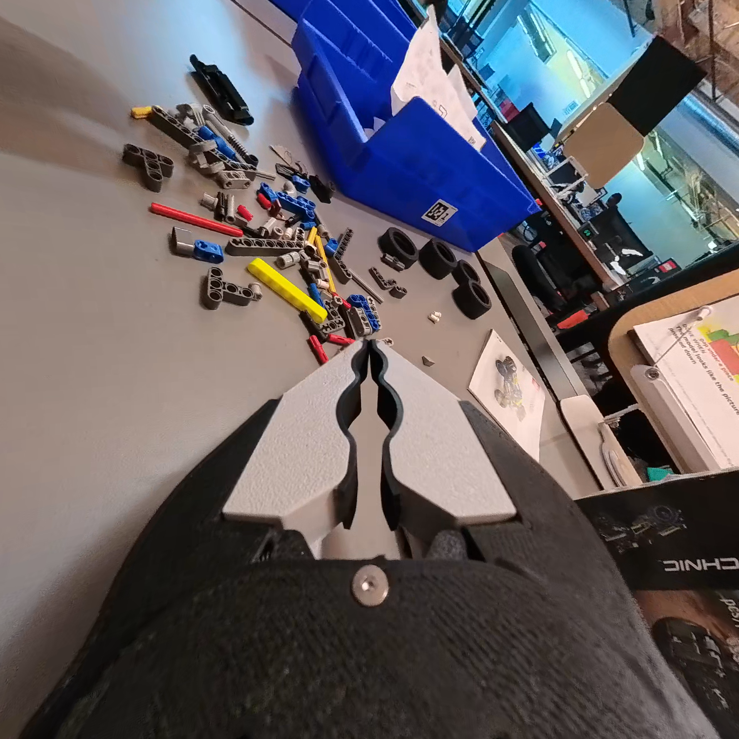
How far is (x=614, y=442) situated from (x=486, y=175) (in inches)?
16.56

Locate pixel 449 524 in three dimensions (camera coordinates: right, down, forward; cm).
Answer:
(1.6, 3.2, 6.3)

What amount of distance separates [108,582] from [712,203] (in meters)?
7.200

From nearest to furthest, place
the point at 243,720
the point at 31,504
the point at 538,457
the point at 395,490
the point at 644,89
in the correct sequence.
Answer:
the point at 243,720 → the point at 395,490 → the point at 31,504 → the point at 538,457 → the point at 644,89

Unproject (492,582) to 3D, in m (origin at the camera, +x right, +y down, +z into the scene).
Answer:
(0.020, 0.034, 0.050)

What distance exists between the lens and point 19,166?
13.6cm

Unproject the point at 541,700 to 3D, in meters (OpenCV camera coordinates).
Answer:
(0.022, 0.042, 0.039)

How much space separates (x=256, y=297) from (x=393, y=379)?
0.381ft

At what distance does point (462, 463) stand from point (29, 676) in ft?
0.405

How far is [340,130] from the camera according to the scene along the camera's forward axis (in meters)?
0.288

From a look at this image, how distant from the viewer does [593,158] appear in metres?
1.550

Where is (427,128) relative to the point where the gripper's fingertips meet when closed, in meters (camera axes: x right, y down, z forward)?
(0.050, -0.193, 0.114)

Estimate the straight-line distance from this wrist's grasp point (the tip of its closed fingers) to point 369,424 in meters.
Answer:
0.063

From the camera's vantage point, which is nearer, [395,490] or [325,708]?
[325,708]

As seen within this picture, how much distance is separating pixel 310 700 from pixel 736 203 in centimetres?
728.2

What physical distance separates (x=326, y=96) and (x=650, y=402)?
44.0 cm

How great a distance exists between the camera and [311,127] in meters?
0.343

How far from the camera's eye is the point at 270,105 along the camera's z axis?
1.003ft

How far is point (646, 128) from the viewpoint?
138.3 cm

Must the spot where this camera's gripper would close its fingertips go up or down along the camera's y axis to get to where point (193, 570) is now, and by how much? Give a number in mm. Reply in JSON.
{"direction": "down", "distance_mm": 50}

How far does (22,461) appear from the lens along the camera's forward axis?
97 millimetres

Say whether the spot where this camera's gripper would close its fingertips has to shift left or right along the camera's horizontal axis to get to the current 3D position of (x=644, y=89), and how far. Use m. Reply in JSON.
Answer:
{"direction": "right", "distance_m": 1.225}

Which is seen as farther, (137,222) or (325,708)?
(137,222)

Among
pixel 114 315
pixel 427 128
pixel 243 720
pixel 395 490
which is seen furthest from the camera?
pixel 427 128

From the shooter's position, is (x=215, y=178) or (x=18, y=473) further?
(x=215, y=178)

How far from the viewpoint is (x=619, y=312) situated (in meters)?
0.676

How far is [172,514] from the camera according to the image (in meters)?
0.063
